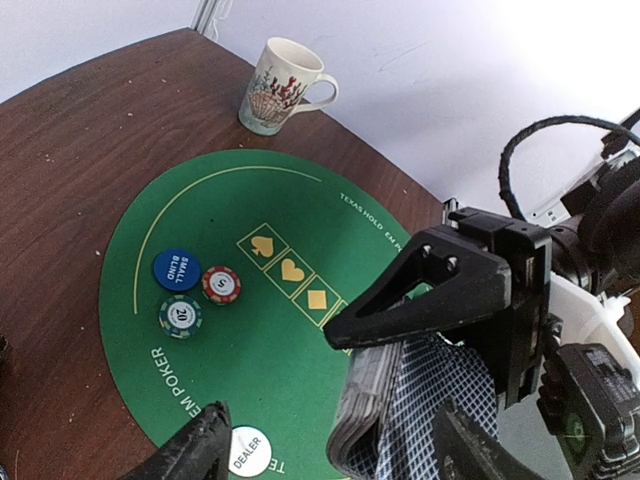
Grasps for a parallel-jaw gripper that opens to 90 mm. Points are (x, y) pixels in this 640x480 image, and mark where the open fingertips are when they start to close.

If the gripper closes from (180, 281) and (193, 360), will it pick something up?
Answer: Yes

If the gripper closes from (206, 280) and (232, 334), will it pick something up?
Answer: No

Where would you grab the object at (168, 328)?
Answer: [[149, 307], [208, 331]]

